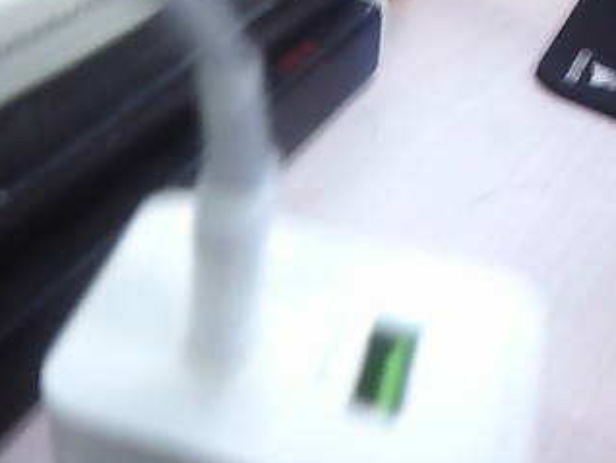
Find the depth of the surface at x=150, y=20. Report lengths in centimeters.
22.5
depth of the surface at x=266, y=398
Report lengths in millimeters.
76
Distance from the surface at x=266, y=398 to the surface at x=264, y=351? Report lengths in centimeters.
0.5
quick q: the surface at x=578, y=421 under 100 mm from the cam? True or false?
false
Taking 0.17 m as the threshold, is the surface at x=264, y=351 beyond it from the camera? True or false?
false
